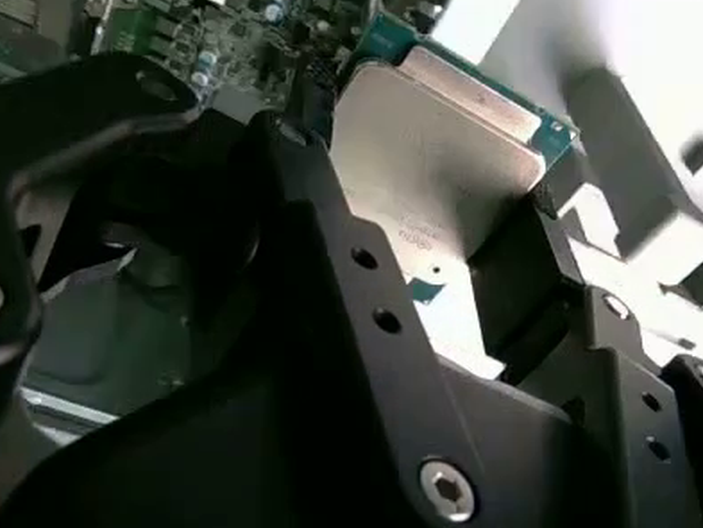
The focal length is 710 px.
I want to know how far the cpu at (433,153) is from the camera. Give it in centimeters.
That's 14.2 centimeters.
How far does the camera sit from the spot at (530,183) in centimeters?
I'd say 14.7 centimeters.
From where this photo was taken, how far away is the spot at (596,417) in centimeters?
9.6 centimeters, roughly.
When you look at this photo, can you tell me which of the two, the spot at (364,61) or the spot at (108,226), is positioned farther away from the camera that took it?
the spot at (364,61)
Can you tell how far the spot at (646,412) is from the camera in centimeters?
Somewhere near 9.7 centimeters.
Say which is nearer to the lens: the spot at (660,204) or the spot at (113,491).
The spot at (113,491) is closest.
